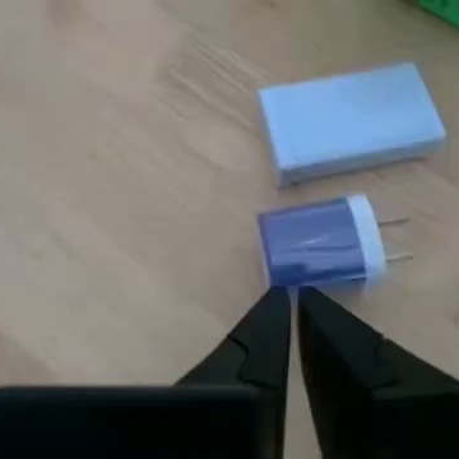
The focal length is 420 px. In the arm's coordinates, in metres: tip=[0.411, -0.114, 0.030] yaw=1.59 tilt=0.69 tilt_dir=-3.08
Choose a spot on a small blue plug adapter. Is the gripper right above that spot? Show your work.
Small blue plug adapter: at (323, 245)
Spot straight below the gripper: (287, 318)
Offset right in the picture ≈ 0.009 m
Offset up in the picture ≈ 0.018 m
Picture right, in the arm's axes = (cos(yaw), sin(yaw)) = (cos(1.59), sin(1.59)) = (-0.019, 1.000)
Picture up, in the arm's axes = (-sin(yaw), cos(yaw)) = (-1.000, -0.019)
Move = offset right * picture right + offset up * picture up = 0.009 * (-0.019, 1.000) + 0.018 * (-1.000, -0.019) = (-0.018, 0.009) m
Goal = tip + move = (0.411, -0.114) + (-0.018, 0.009) = (0.393, -0.105) m
Distance to move = sqrt((-0.018)^2 + 0.009^2) = 0.02012 m
Lined up (within 0.02 m)? 0.02012 >= 0.02, so no
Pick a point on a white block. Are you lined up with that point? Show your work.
White block: at (353, 121)
Spot straight below the gripper: (287, 318)
Offset right in the picture ≈ 0.024 m
Offset up in the picture ≈ 0.067 m
Picture right, in the arm's axes = (cos(yaw), sin(yaw)) = (cos(1.59), sin(1.59)) = (-0.019, 1.000)
Picture up, in the arm's axes = (-sin(yaw), cos(yaw)) = (-1.000, -0.019)
Move = offset right * picture right + offset up * picture up = 0.024 * (-0.019, 1.000) + 0.067 * (-1.000, -0.019) = (-0.067, 0.023) m
Goal = tip + move = (0.411, -0.114) + (-0.067, 0.023) = (0.344, -0.091) m
Distance to move = sqrt((-0.067)^2 + 0.023^2) = 0.071 m
Lined up (within 0.02 m)? 0.071 >= 0.02, so no
